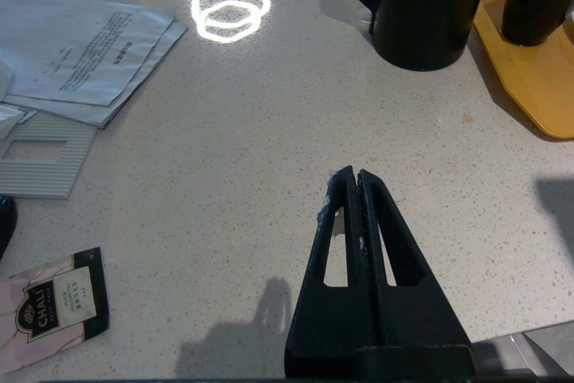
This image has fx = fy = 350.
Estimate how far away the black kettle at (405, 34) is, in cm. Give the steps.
Physical span ≈ 12.8 cm
Edges: (371, 34), (468, 34)
Span in pixels = 468 − 371 = 97 px
Depth = focal length × physical span ÷ span in pixels = 350 × 12.8 ÷ 97 = 46.2 cm
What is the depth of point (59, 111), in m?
0.428
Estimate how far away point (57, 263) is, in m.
0.344
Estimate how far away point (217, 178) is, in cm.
39.2
